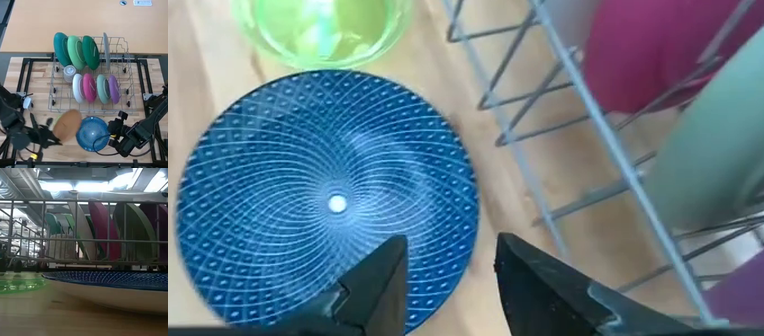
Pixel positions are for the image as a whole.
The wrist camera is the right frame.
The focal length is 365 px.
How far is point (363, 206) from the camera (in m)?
0.281
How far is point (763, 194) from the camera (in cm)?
20.4
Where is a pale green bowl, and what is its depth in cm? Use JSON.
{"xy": [321, 14], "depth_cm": 33.9}
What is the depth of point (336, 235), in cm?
27.0
